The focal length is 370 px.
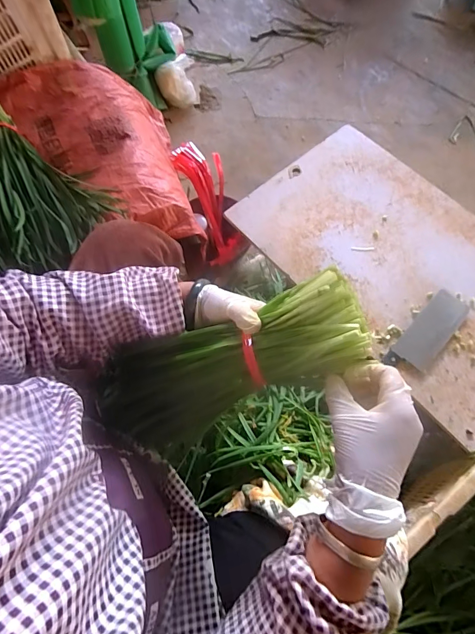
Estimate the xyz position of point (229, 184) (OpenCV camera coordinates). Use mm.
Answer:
(-29, -461, 1270)

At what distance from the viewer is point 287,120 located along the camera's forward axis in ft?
4.502

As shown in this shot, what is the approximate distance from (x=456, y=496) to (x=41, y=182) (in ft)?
2.854

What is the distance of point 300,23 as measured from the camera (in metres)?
1.636

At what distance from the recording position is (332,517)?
0.303m

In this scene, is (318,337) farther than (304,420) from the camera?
No

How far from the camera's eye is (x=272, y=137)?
135.5 cm

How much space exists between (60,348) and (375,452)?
1.099ft

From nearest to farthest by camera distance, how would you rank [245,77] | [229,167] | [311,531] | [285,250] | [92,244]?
[311,531]
[92,244]
[285,250]
[229,167]
[245,77]

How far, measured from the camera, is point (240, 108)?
1.427m

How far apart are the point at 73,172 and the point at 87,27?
0.684 meters

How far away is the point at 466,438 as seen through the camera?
640 mm

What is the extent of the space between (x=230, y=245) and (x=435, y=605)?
796mm

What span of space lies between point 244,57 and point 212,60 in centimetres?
14.3

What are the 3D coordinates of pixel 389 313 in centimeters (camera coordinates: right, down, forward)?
(29.8, -0.7, 72.3)

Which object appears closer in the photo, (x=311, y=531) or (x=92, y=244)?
(x=311, y=531)

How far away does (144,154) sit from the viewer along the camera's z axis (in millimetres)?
732

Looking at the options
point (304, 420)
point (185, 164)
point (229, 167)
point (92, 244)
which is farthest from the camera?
point (229, 167)

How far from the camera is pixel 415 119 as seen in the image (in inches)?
54.52

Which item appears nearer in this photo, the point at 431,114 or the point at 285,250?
the point at 285,250

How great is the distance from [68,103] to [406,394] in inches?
34.64

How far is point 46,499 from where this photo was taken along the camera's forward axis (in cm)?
22.9

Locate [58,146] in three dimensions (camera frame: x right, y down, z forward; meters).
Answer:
(-0.375, -0.356, 0.758)
